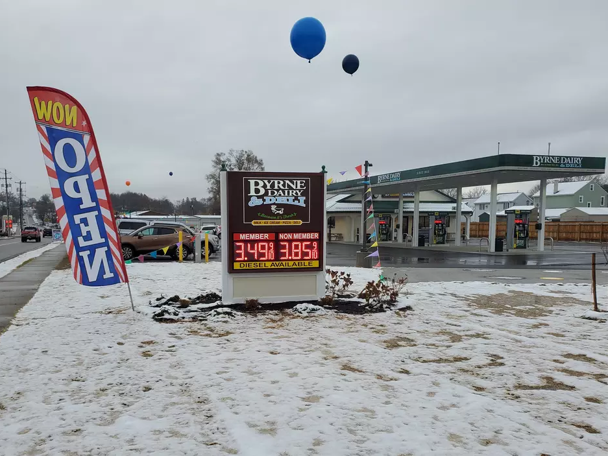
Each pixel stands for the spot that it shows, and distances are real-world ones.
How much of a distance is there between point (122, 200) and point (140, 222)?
63.3 metres

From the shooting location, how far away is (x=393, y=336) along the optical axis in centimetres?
602

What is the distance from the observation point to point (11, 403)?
3.77 m

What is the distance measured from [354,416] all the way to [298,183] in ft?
17.5

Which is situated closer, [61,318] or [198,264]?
[61,318]

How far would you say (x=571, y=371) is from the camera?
15.2 feet

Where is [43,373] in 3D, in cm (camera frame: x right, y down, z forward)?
(-296, 165, 452)

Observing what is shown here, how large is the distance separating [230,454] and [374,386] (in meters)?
1.80

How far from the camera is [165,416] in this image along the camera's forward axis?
3.54 meters

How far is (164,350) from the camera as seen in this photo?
211 inches

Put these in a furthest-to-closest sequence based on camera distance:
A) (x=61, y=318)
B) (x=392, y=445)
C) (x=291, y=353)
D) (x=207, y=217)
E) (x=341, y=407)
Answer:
(x=207, y=217)
(x=61, y=318)
(x=291, y=353)
(x=341, y=407)
(x=392, y=445)

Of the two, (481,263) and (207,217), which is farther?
(207,217)

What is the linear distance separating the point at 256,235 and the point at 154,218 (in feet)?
90.5

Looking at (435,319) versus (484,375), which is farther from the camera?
(435,319)

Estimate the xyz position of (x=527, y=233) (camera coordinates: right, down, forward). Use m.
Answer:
(15.28, 0.36, 27.09)

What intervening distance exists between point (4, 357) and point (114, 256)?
2.26 meters

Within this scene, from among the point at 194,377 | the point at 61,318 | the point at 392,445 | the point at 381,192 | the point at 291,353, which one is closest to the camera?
the point at 392,445

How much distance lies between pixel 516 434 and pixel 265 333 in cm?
375

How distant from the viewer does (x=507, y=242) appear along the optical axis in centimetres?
2604

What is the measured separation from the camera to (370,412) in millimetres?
3630

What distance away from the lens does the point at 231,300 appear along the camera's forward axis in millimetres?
7959

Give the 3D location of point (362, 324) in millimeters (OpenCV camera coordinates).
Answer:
(1000, 1645, 6789)

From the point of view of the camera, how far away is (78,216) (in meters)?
6.55
